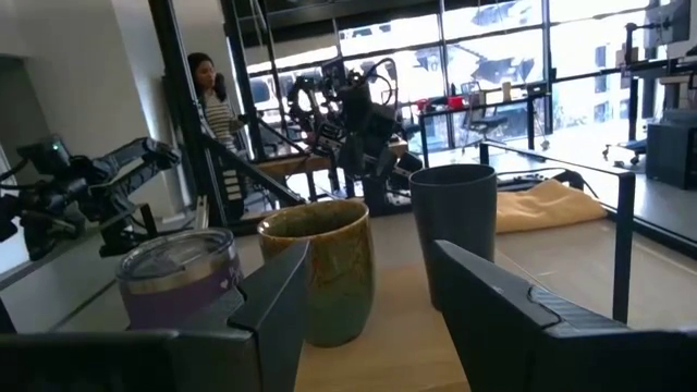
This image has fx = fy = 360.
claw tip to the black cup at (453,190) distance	0.203 metres
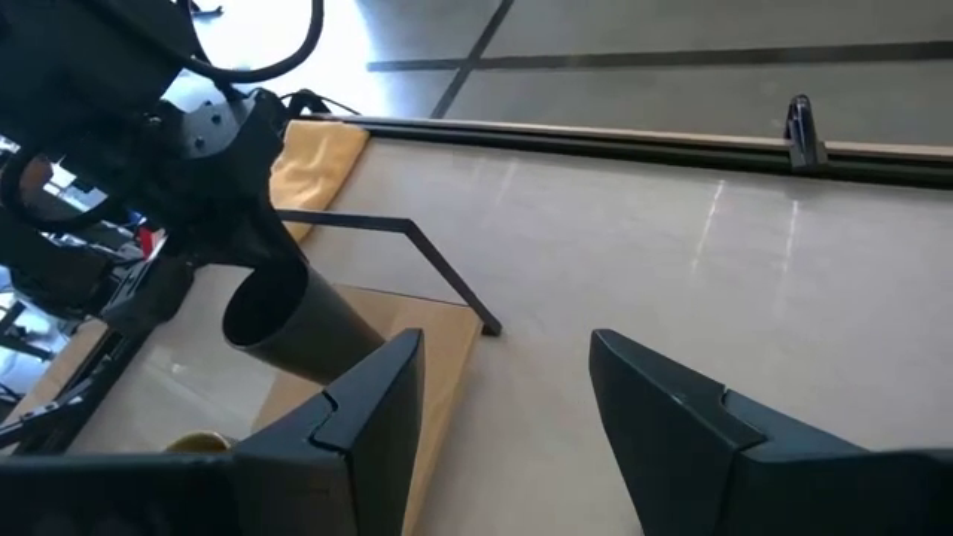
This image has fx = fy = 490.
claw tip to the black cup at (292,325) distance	0.252 metres
